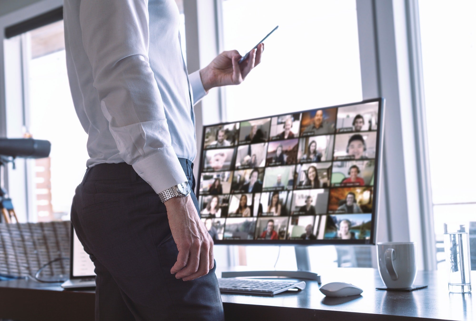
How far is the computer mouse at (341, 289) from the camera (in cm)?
97.6
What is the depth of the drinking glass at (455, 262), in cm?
94.3
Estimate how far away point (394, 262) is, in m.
1.02
